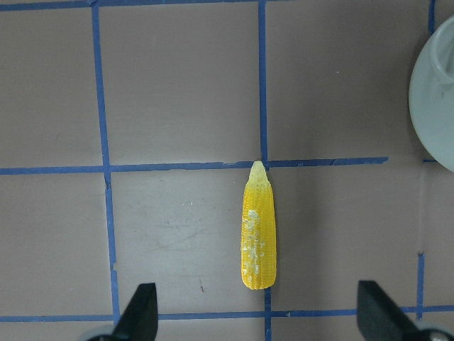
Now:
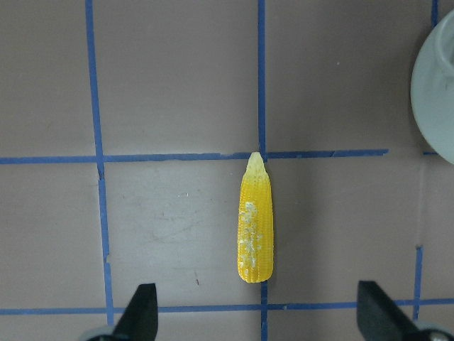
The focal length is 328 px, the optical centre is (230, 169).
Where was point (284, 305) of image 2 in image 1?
[288, 312]
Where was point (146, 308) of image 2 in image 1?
on the gripper
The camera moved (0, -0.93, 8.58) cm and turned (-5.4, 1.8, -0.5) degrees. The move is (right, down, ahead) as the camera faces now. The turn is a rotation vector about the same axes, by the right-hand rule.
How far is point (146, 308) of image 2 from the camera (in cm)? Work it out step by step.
Match in image 1: it moves with the camera, so can't triangulate
Depth by eye ~ 12.9 cm
